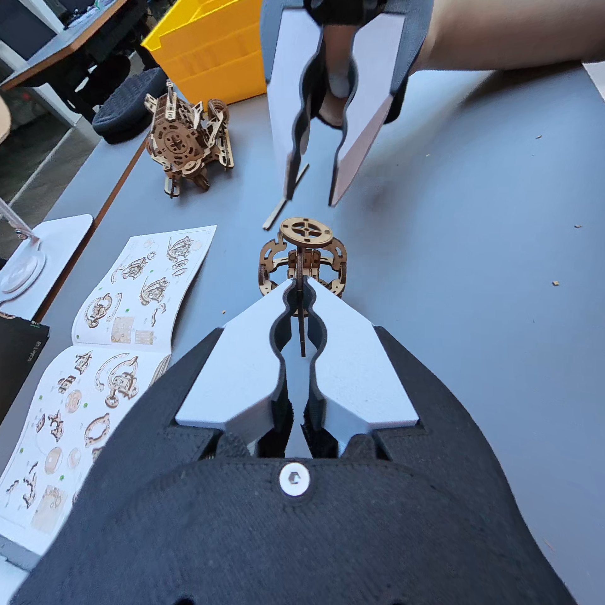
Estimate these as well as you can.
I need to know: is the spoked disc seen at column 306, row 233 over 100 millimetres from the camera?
yep
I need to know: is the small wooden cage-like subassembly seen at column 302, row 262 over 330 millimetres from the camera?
nope
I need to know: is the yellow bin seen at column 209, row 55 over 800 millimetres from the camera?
nope
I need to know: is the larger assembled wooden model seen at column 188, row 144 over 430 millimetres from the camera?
nope
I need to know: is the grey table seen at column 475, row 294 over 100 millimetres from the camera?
yep
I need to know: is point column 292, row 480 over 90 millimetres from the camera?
nope
